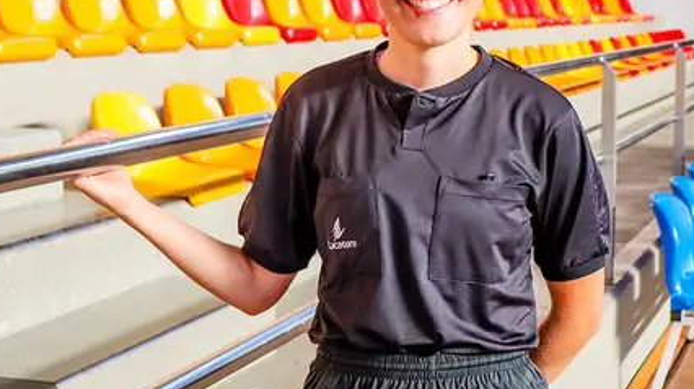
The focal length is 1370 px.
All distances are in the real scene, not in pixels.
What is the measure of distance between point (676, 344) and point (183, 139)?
2642 mm

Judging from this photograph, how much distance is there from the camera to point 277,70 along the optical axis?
500 cm

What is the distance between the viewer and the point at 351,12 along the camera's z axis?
664cm

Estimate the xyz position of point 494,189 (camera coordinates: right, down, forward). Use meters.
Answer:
(0.12, 0.00, 1.15)

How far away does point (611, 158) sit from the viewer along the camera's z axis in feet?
11.5

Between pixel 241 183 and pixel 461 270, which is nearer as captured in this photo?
pixel 461 270

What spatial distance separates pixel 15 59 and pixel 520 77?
2.60m

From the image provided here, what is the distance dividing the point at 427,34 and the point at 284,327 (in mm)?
814

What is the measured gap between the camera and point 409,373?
116 cm

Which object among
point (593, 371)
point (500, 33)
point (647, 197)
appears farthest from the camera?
point (500, 33)

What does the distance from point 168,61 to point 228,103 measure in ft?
0.77

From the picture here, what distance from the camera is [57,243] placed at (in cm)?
267

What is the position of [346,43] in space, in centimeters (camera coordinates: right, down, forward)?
(0, -65, 585)

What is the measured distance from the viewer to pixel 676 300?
11.1 ft

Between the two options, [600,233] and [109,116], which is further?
[109,116]

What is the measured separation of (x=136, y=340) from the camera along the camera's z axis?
2.51 meters

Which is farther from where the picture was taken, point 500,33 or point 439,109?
point 500,33

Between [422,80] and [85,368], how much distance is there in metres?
1.30

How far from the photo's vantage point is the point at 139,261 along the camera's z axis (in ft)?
9.69

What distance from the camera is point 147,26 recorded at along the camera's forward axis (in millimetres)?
4777

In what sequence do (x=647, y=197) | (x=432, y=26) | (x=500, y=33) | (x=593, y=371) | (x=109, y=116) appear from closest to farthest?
(x=432, y=26) < (x=593, y=371) < (x=109, y=116) < (x=647, y=197) < (x=500, y=33)

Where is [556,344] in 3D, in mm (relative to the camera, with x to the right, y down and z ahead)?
(201, 144, 1310)

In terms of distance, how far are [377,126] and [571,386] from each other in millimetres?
1781
